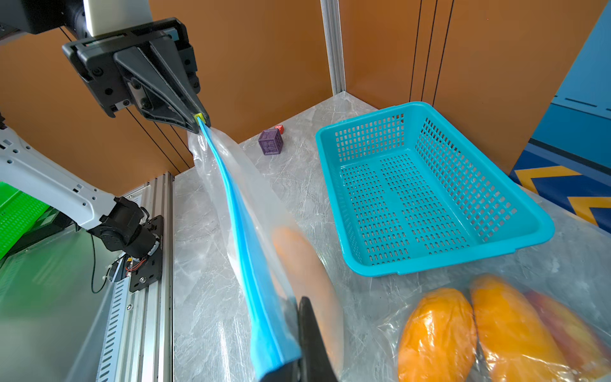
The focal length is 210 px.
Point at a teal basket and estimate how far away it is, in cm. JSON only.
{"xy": [429, 208], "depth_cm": 42.9}
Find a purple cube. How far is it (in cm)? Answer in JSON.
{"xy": [270, 138], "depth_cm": 65.0}
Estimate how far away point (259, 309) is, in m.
0.07
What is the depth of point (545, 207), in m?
0.38
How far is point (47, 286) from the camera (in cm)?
55.6
